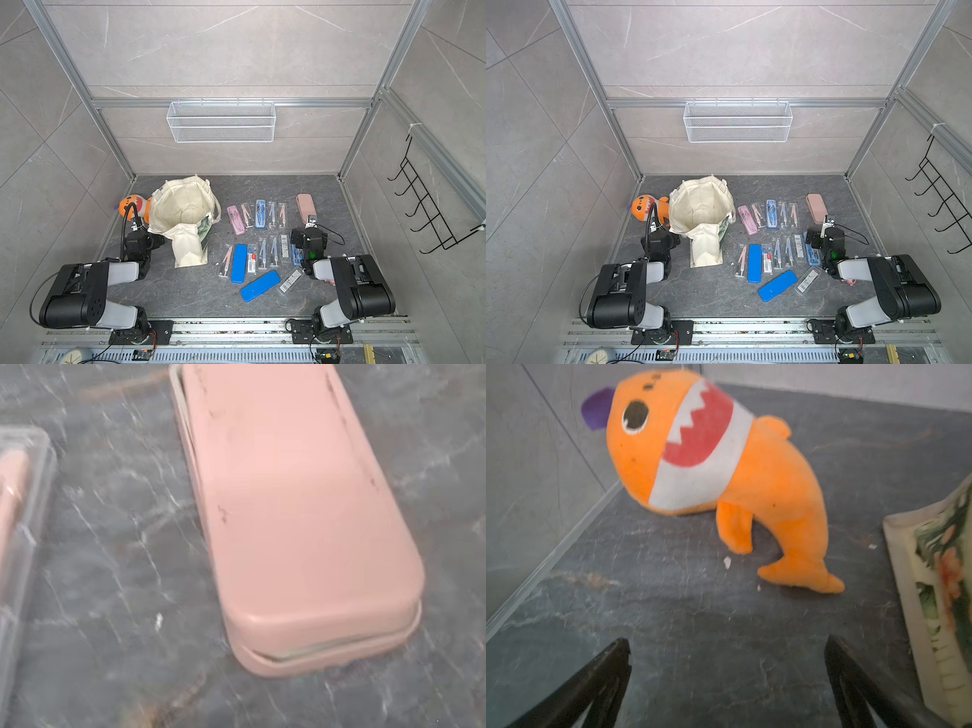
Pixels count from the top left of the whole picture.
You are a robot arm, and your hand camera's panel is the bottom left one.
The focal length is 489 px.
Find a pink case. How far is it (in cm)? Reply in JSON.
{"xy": [298, 486], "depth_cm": 18.3}
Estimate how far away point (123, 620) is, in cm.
17.3
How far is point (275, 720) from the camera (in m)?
0.16
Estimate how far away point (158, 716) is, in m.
0.16
